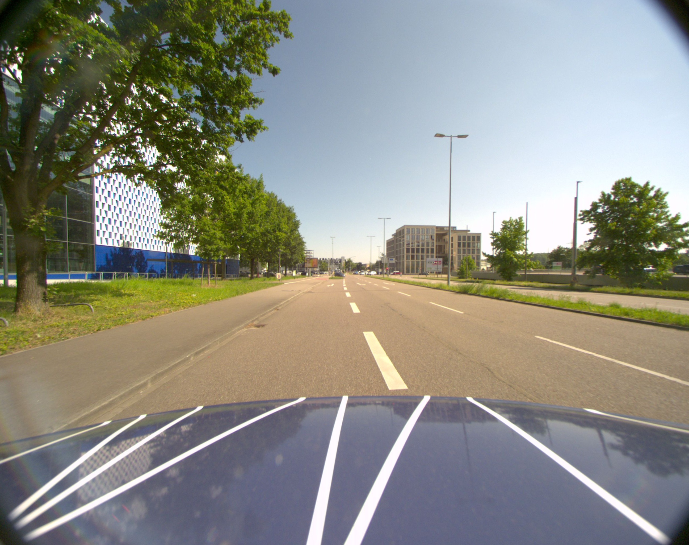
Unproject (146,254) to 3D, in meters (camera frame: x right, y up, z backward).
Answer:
(-26.87, 2.78, -32.54)

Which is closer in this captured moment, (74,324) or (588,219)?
(74,324)

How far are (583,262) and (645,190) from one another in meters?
7.63

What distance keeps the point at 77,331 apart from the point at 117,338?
1.40 meters

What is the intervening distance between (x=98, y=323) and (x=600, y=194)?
125ft

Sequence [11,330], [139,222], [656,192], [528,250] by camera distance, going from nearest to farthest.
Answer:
[11,330]
[656,192]
[139,222]
[528,250]

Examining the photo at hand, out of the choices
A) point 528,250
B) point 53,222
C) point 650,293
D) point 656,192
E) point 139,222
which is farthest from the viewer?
point 528,250

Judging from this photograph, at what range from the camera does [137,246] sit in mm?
31115

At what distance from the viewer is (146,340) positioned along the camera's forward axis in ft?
18.5

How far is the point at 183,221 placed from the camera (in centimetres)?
2448

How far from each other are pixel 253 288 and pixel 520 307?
17373mm

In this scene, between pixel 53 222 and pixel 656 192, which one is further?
pixel 656 192

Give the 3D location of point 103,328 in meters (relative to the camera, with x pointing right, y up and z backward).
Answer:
(-6.52, -1.42, -6.50)

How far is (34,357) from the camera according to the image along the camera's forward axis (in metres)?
4.47

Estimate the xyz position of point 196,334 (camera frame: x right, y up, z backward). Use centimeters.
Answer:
(-385, -153, -625)

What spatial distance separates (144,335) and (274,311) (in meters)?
4.71

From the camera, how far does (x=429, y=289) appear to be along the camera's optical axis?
20160mm

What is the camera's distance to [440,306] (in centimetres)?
1101

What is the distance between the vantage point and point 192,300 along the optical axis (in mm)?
11543

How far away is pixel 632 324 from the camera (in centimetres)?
653

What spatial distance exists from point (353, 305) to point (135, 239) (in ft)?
110

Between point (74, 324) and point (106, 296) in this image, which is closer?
point (74, 324)

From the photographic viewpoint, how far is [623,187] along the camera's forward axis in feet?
75.9
